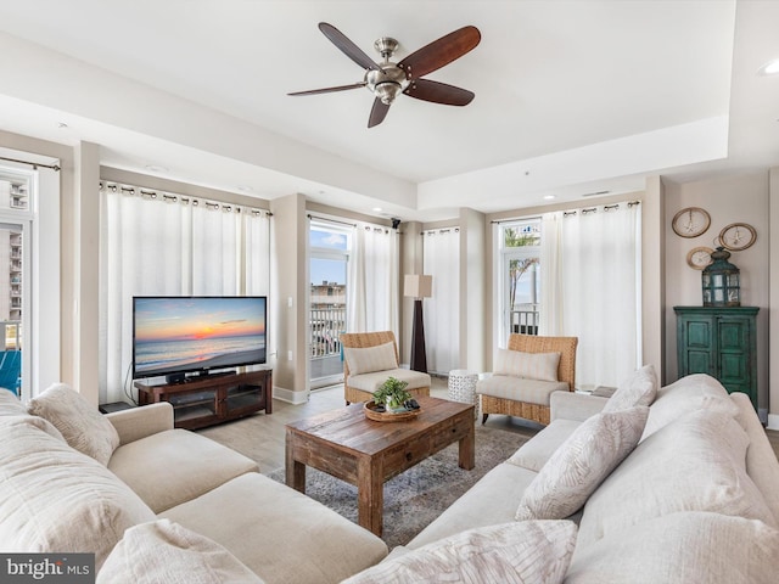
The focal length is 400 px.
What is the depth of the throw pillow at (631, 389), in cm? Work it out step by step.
Opposite edges: (606, 412), (653, 365)
Physical size ≈ 34.7 cm
Size in pixels = √((653 - 606)² + (412 - 365)²) = 66 px
Distance = focal length × physical size / size in pixels = 400 × 34.7 / 66 = 210.3 cm
